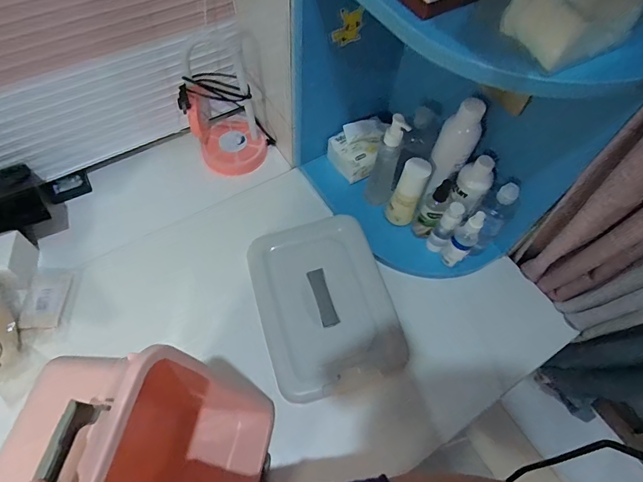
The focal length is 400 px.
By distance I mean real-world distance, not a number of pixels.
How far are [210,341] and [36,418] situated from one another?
311 mm

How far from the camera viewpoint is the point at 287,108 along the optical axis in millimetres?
723

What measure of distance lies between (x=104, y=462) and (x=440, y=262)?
1.824 feet

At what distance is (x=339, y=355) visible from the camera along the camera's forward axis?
610 millimetres

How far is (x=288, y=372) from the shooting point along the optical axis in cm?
60.1

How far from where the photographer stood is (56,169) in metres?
0.731

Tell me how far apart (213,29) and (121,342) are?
20.93 inches

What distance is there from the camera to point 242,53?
75.0cm

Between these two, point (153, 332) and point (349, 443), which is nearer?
point (349, 443)

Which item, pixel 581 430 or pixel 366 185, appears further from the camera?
pixel 581 430

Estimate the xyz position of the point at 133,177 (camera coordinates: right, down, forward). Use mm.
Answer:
(-366, -123, 774)

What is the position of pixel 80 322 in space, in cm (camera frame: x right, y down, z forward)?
(-38.3, 12.9, 63.2)

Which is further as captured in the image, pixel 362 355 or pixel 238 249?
pixel 238 249

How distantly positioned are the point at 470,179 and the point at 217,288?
0.450 m

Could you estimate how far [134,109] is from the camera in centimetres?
73.3

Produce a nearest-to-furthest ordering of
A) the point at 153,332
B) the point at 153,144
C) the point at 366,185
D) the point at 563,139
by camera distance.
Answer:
the point at 563,139
the point at 153,332
the point at 366,185
the point at 153,144

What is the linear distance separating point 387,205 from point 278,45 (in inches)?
12.70

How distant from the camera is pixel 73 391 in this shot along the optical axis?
0.348 metres

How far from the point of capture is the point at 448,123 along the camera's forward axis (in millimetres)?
616

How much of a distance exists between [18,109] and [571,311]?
947 mm

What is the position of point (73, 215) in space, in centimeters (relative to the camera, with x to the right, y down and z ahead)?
(-45.1, -4.6, 72.2)

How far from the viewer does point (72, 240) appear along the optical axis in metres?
0.696

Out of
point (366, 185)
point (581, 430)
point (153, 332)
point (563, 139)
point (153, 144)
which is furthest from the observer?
point (581, 430)
